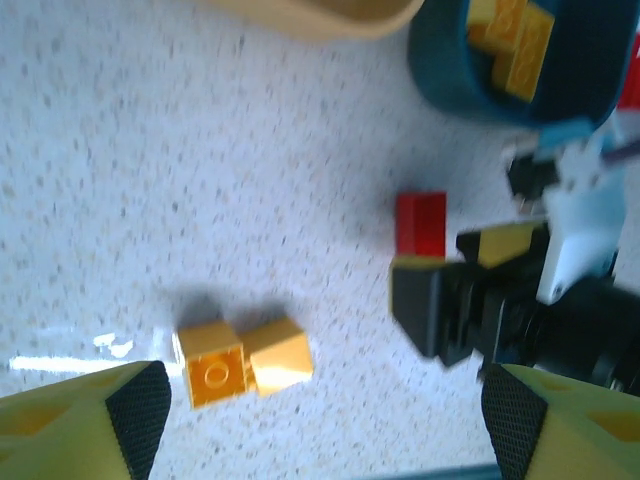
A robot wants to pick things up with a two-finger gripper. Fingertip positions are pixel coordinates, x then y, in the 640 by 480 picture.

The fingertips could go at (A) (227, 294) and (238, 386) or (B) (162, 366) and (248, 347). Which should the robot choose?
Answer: B

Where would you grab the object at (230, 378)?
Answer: [[160, 364], [249, 341]]

